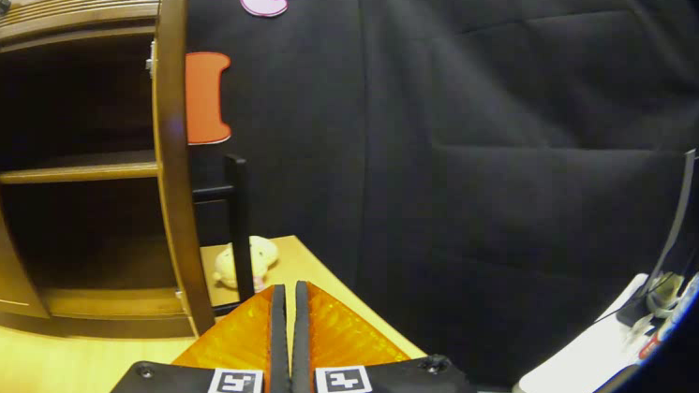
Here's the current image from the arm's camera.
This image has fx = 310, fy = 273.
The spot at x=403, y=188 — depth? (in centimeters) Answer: 103.3 centimeters
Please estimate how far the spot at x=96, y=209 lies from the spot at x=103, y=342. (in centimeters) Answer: 46.1 centimeters
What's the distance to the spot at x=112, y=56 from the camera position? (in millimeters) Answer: 385 millimeters
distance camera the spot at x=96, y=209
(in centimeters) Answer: 62.5 centimeters
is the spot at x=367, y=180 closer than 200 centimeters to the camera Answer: Yes
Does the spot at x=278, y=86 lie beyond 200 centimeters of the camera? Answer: No
